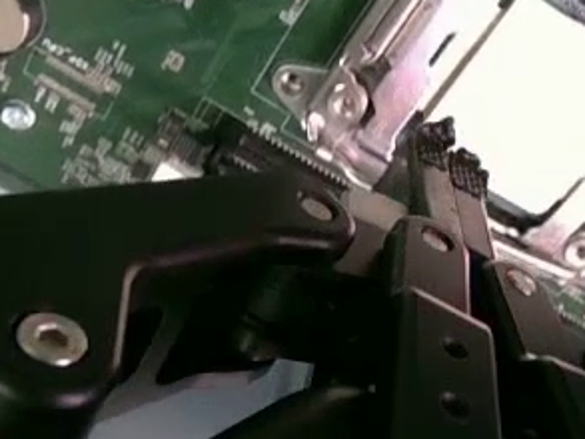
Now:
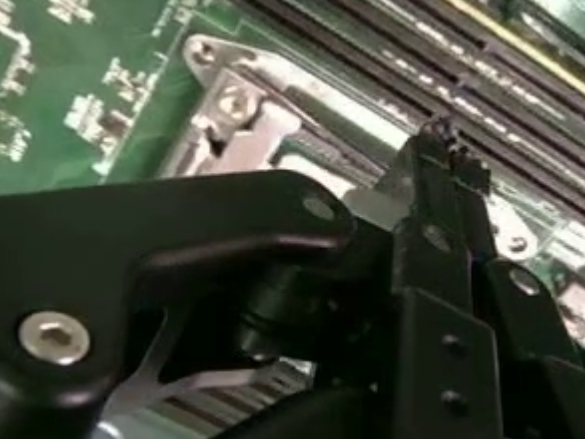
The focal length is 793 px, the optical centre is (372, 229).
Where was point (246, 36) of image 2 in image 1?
out of view
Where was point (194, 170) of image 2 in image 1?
[406, 15]
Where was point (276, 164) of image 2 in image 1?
[506, 7]
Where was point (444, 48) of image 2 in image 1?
out of view
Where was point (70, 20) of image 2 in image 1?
out of view
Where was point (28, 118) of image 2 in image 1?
out of view
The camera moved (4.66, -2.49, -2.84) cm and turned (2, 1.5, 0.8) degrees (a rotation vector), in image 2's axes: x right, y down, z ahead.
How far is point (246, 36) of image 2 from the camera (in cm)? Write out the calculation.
Same point in image 1: out of view, so can't triangulate
Depth ≈ 18.6 cm
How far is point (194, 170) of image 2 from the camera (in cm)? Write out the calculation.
Same point in image 1: (406, 15)
Lens distortion: small
Corrected for the turn = (406, 15) rotated by (-2, -1.5, -0.8) degrees = (382, 44)
Disparity in x = 382 − 194 = 188 px
Pixels from centre = 382 − 372 = 10 px
Depth = (focal length × move right − pixels from centre × move ahead) / disparity = (793 × 4.66 − 10 × (-2.84)) / 188 = (3695.38 − (-28.4)) / 188 = 3723.78 / 188 = 19.8 cm
